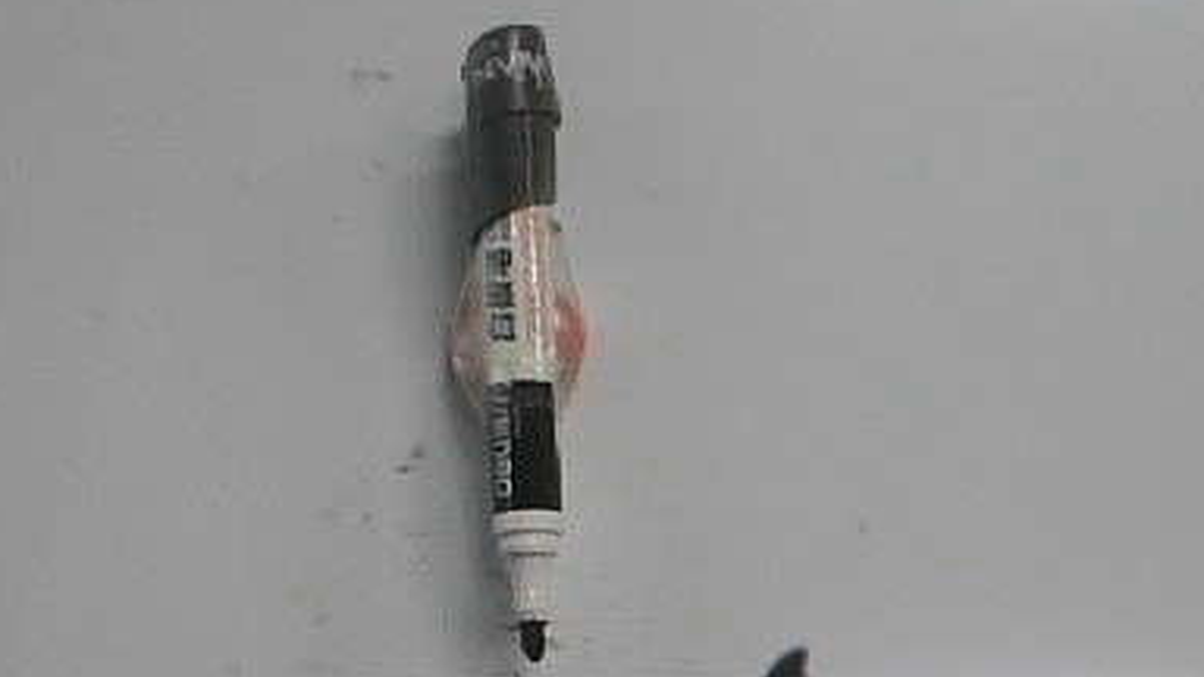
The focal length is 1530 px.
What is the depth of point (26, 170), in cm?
34.9
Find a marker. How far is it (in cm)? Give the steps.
Position in the image: (518, 349)
Opposite edges: (517, 26), (517, 628)
Span in pixels = 628 - 26 = 602 px
Real span: about 13.0 cm
Depth = focal length * real span / span in pixels = 1530 * 13.0 / 602 = 33.0 cm
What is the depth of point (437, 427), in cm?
34.5
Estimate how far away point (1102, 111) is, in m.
0.371
